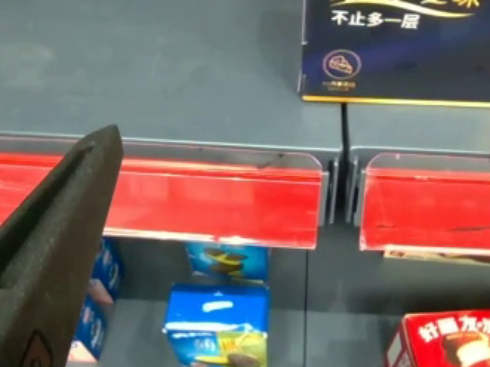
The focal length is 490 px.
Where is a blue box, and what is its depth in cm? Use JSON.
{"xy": [216, 314], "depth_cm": 45.2}
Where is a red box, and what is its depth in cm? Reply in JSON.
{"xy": [471, 355], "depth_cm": 44.7}
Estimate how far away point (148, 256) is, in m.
0.618
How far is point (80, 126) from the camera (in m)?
0.228
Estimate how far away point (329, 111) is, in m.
0.234
